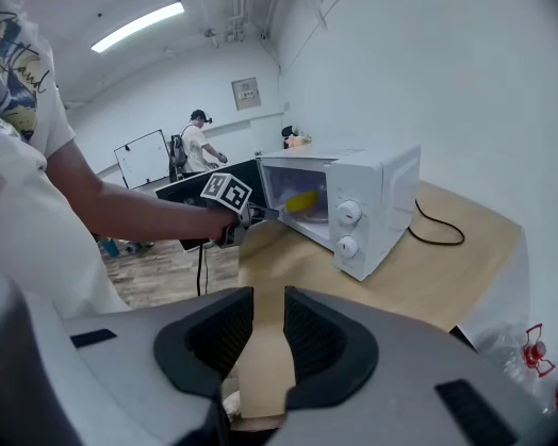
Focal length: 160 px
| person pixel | column 199, row 143 |
